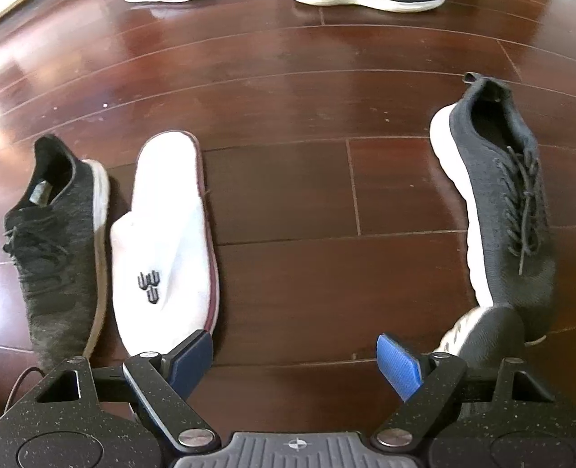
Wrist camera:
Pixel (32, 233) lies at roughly 273 mm from the camera.
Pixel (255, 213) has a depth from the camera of 352 mm.
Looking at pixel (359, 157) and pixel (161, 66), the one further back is pixel (161, 66).
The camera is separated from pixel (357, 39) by 443 mm.
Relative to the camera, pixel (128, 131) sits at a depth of 420 mm.
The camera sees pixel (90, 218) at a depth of 322 mm.
